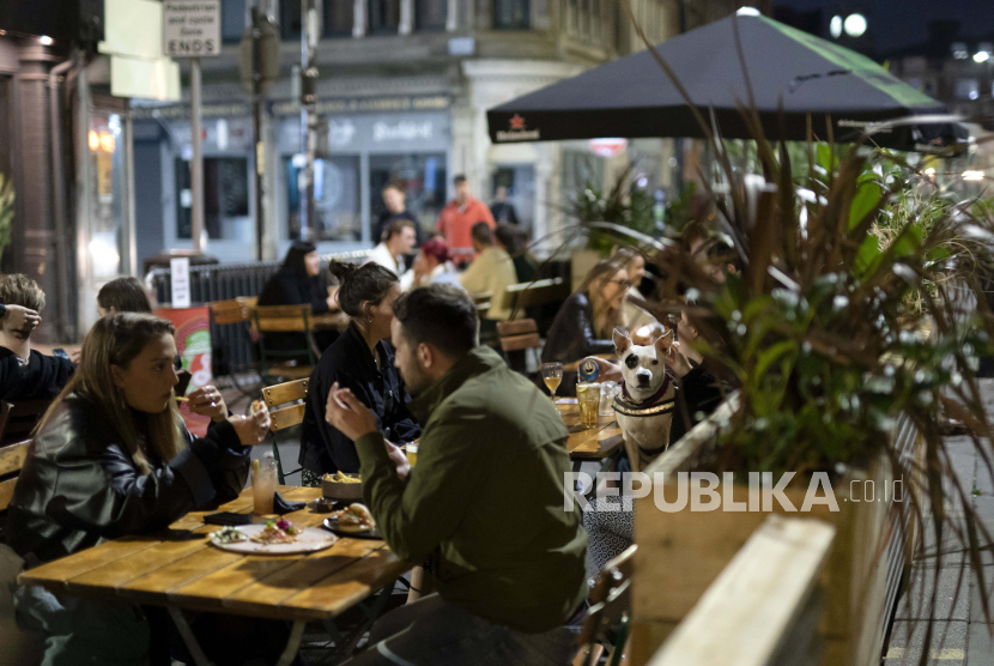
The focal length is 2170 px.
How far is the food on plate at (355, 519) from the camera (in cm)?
662.1
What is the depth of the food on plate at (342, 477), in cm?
731.2
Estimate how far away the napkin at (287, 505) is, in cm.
710.2
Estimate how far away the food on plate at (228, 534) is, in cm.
632.4
